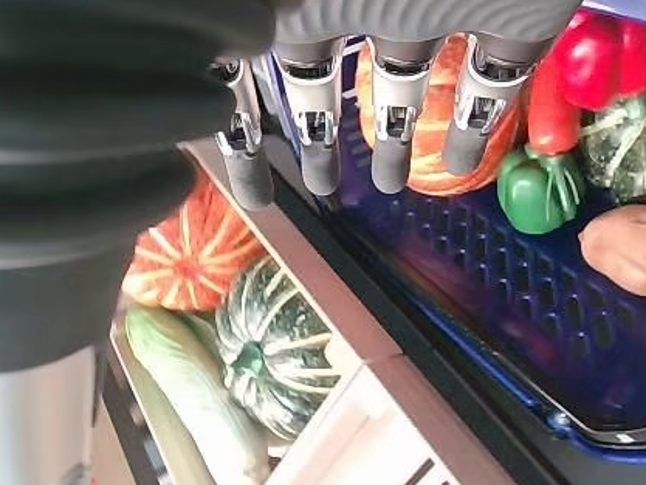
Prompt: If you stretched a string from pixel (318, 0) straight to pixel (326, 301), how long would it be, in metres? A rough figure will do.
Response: 0.41 m

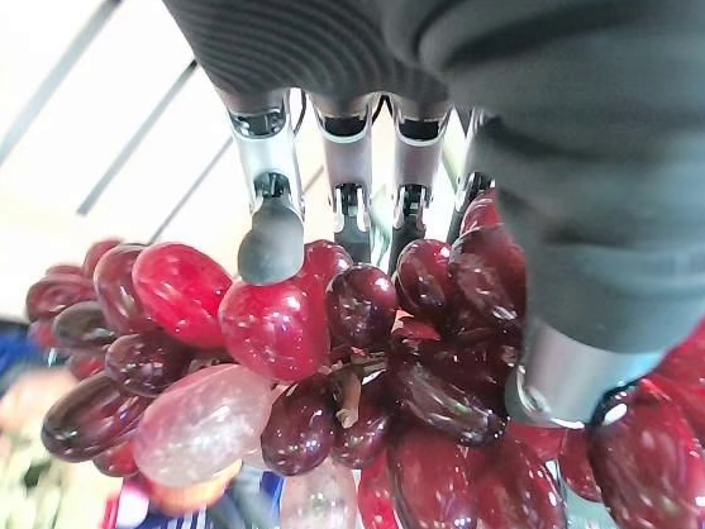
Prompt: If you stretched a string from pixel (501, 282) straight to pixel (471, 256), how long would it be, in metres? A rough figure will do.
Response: 0.01 m

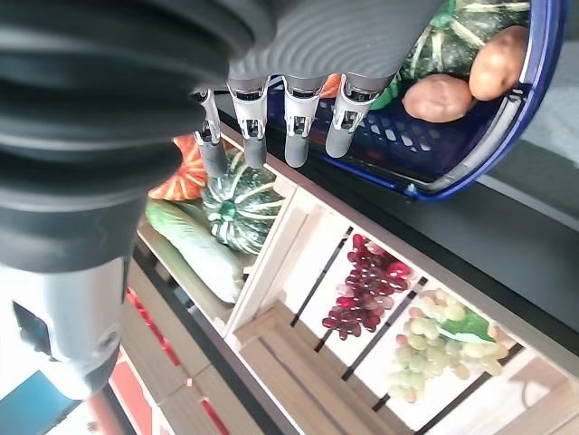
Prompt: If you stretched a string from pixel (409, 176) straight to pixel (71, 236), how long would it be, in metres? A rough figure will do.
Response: 0.43 m

